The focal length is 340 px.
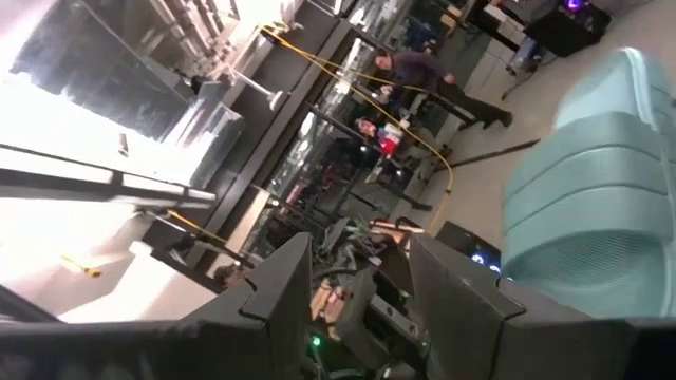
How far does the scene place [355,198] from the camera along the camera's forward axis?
15.284ft

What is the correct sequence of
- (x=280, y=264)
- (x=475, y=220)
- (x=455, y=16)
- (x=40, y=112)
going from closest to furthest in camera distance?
(x=280, y=264), (x=40, y=112), (x=475, y=220), (x=455, y=16)

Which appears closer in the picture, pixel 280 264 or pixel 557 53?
pixel 280 264

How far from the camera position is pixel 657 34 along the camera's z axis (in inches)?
90.03

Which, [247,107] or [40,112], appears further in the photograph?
[247,107]

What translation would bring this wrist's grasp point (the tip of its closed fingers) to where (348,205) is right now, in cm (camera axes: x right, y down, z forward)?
(14.3, 23.3, 453.9)

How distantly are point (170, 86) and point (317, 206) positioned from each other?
2.554 m

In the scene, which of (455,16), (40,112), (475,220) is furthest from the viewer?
(455,16)

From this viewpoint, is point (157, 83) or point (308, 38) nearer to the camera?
point (157, 83)

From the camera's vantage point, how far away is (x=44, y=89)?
4.827 ft

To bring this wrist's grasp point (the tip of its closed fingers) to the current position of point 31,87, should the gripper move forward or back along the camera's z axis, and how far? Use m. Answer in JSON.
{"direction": "forward", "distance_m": 1.303}

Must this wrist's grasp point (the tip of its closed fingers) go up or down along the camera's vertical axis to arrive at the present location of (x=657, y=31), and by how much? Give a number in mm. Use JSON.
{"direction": "up", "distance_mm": 1063}

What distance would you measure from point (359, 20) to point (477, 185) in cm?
276.3

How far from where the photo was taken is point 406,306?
26.7 centimetres

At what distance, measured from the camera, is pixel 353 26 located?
15.111ft

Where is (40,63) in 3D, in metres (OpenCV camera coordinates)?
(-1.202, -0.498, 1.384)

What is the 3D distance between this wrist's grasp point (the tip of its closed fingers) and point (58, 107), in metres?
2.021

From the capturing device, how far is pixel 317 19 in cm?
464.3

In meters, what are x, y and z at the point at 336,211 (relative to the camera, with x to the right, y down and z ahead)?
(-0.003, 0.334, 4.609)

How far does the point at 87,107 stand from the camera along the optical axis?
176.2 centimetres

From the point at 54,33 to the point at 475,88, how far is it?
4.734 m

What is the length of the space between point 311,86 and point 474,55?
92.15 inches

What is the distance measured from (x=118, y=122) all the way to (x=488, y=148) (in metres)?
3.395

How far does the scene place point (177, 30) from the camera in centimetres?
281.3

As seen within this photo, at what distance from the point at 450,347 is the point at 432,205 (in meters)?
4.343

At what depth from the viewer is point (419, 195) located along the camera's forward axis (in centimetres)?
479.7

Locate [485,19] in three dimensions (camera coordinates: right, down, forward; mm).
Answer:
(1690, -1899, 3880)
